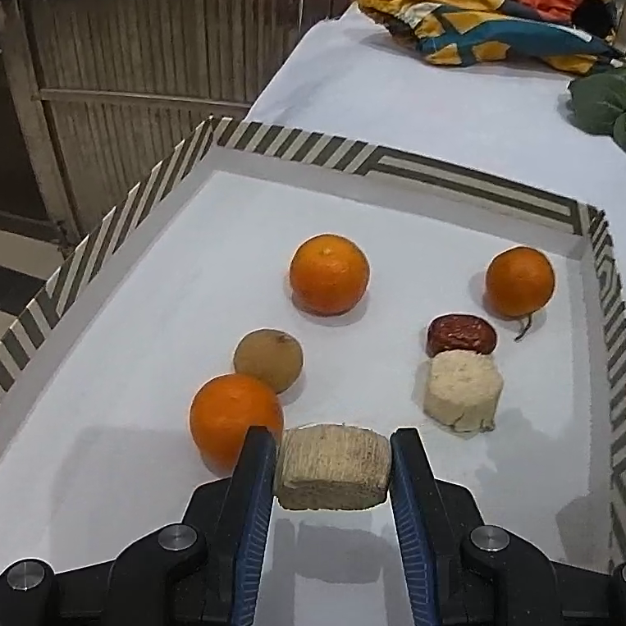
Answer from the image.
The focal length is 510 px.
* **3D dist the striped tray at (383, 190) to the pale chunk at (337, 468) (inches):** 7.6
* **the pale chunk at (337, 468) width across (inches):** 1.0
